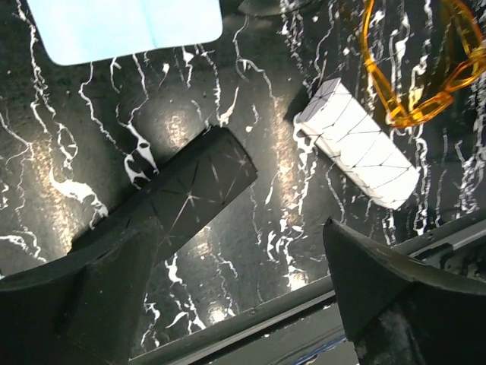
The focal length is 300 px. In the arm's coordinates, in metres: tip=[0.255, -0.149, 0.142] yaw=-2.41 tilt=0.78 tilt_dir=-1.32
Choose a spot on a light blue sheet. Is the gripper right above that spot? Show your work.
Light blue sheet: pixel (81, 30)
Spot straight below the gripper: (190, 187)
Gap right in the picture ≈ -0.070 m
Gap up in the picture ≈ 0.115 m
Picture right, in the arm's axes = (cos(yaw), sin(yaw)) = (cos(-2.41), sin(-2.41)) = (-0.744, -0.668)
Picture up, in the arm's axes = (-sin(yaw), cos(yaw)) = (0.668, -0.744)
Move = gap right * picture right + gap up * picture up = -0.070 * (-0.744, -0.668) + 0.115 * (0.668, -0.744) = (0.129, -0.039) m
Goal = tip + move = (0.255, -0.149) + (0.129, -0.039) = (0.384, -0.188) m
Distance to move = sqrt(0.129^2 + (-0.039)^2) = 0.135 m
Lined up (within 0.02 m)? 0.135 >= 0.02, so no
